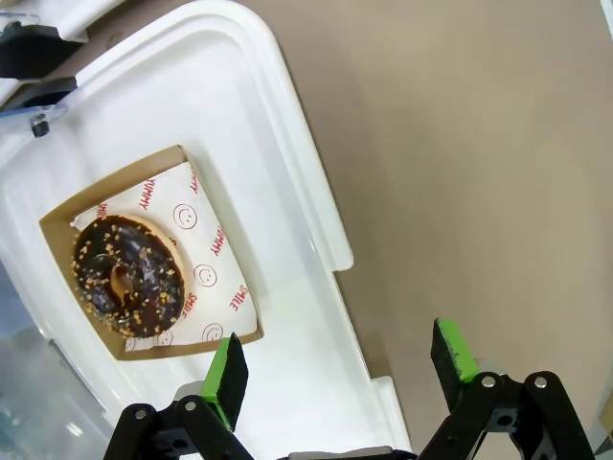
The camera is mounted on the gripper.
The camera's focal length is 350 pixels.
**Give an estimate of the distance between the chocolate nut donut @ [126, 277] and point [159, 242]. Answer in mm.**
47 millimetres

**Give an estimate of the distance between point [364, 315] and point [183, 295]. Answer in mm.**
129 millimetres

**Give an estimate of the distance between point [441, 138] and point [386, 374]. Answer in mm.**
187 millimetres

